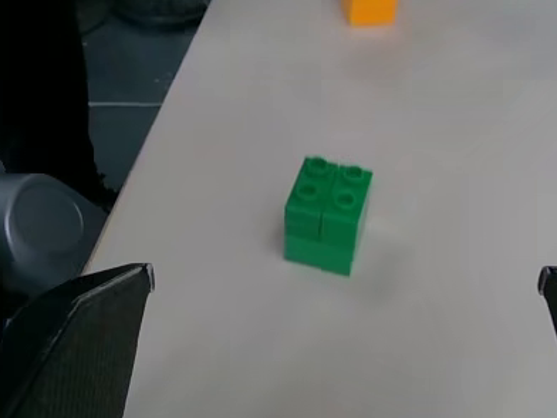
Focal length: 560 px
Q1. So is the point at (375, 0) further from the camera than 60 cm, would you say? (yes/no)
A1. no

Q2. I need the actual distance from the point at (387, 44) to the point at (375, 0), not the on-screen one. Tell me briefly.
A2. Estimated: 2.9 cm.

Q3. Tell me: the point at (380, 378) or the point at (263, 256), which is nearer the camera? Tell me briefly.
A3. I'd say the point at (380, 378).

